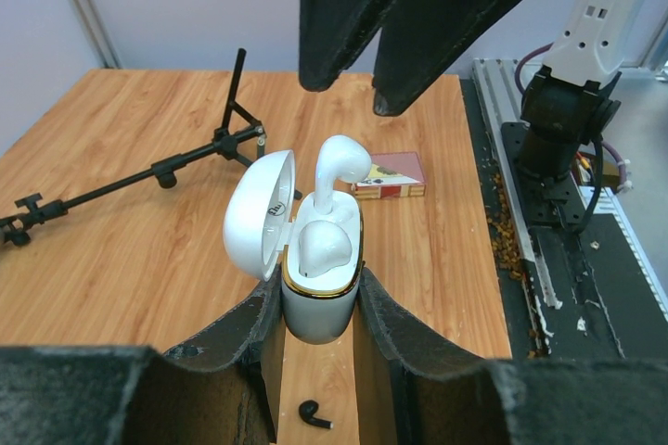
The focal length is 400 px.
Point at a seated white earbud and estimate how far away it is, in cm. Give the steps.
Pixel: (343, 164)
Opposite edges: (314, 189), (360, 145)
Size in pixels = √((360 - 314)² + (189 - 145)²) = 64 px
Actual size ≈ 2.1 cm
Depth = focal length · actual size / size in pixels = 400 · 2.1 / 64 = 13.1 cm
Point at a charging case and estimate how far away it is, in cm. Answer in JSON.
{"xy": [262, 231], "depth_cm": 10.4}
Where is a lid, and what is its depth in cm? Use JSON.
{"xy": [262, 199], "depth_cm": 11.0}
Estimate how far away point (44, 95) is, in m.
0.68
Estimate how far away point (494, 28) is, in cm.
70.2
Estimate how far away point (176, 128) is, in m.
0.64
